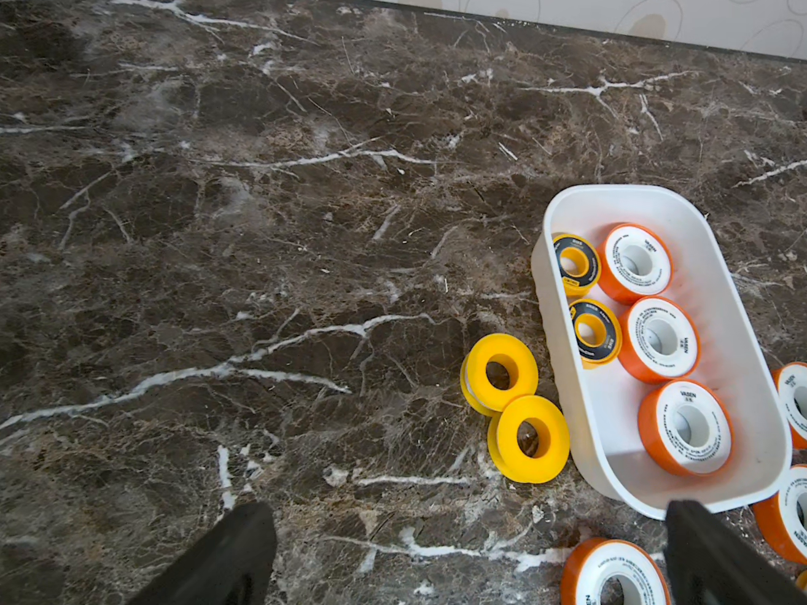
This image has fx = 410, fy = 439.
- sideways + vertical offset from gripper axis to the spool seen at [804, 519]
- Move the gripper 28.6 centimeters to the right and 23.4 centimeters down.
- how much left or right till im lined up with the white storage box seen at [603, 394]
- About 11.9 centimeters to the right.
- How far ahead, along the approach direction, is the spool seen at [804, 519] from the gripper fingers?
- Approx. 16.6 centimeters.
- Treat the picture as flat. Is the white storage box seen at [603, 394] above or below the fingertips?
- In the picture, the white storage box seen at [603, 394] is above the fingertips.
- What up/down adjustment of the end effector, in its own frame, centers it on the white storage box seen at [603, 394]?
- The gripper should go 15.1 centimeters down.
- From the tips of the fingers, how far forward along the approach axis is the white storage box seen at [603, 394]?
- Roughly 21.8 centimeters ahead of the tips.
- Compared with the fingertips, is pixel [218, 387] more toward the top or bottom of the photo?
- Pixel [218, 387] is closer to the top edge than the fingertips.
